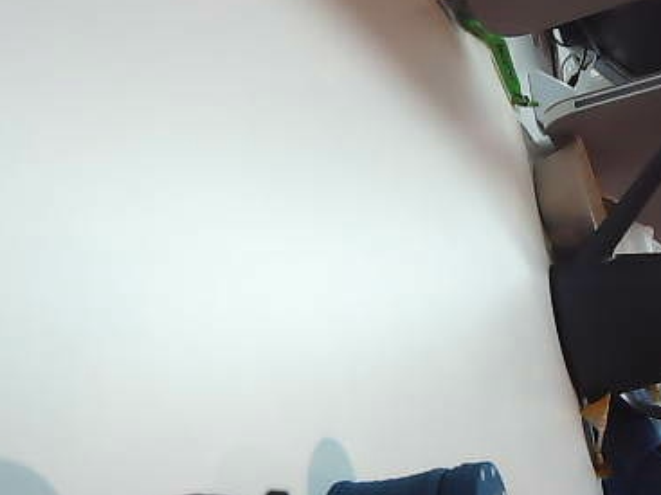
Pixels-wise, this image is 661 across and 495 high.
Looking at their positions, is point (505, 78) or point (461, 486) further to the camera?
point (505, 78)

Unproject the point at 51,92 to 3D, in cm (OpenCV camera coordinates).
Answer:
(-6.5, -3.6, 19.4)

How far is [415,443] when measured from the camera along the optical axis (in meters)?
0.362

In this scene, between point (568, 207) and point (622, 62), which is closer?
point (568, 207)

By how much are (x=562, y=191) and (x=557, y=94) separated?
0.146m

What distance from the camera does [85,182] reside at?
197mm

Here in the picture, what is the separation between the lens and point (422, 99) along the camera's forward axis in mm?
505

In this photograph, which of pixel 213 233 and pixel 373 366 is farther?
pixel 373 366

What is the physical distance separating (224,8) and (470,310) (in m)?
0.276

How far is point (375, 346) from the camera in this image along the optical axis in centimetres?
34.4

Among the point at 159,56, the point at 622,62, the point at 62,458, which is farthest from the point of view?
the point at 622,62

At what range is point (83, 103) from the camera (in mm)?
204

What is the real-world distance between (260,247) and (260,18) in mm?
95

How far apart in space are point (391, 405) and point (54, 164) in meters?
0.199

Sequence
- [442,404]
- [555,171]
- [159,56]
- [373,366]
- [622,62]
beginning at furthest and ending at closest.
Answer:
[622,62] → [555,171] → [442,404] → [373,366] → [159,56]

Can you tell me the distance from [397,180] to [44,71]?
0.821 ft

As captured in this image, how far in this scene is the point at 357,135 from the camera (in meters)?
0.382

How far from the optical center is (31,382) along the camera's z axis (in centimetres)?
16.6

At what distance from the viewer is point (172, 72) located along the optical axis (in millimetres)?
245

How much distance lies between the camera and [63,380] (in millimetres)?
175

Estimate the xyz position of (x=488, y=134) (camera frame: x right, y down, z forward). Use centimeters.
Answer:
(13.1, -9.4, 68.4)

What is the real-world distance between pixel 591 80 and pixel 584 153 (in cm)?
36.9

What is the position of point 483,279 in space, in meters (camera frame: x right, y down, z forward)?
(0.103, 0.022, 0.550)
